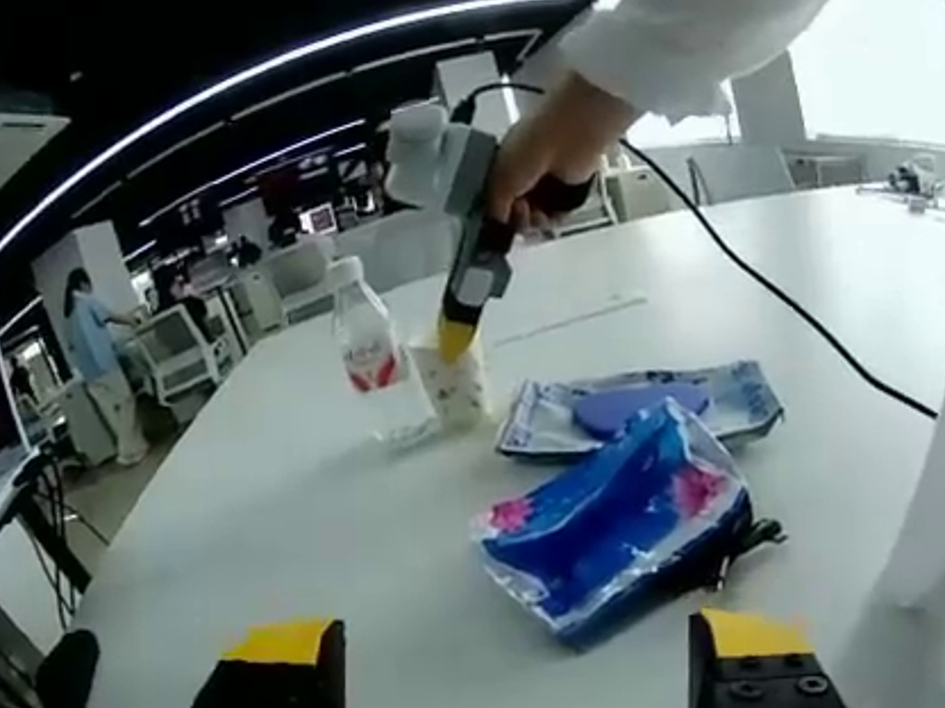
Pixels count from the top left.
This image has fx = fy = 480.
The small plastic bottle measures 4.9 cm across.
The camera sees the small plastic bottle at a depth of 39.2 cm.
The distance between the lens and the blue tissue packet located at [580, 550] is 24.1 cm.
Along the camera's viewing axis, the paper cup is 41.8 cm out.
